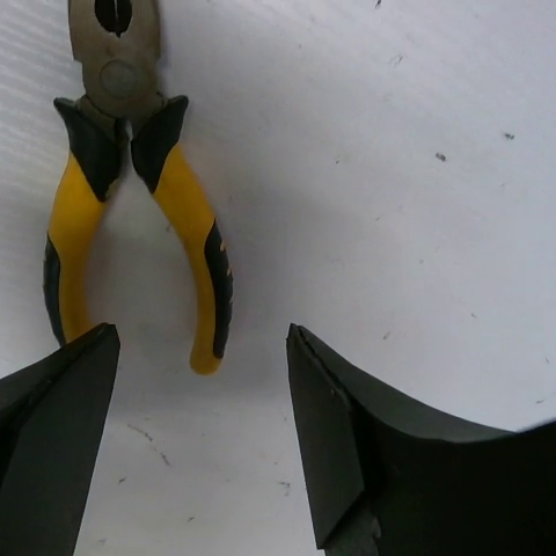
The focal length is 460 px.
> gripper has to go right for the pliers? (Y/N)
N
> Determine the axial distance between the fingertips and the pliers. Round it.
That'd be 0.04m.
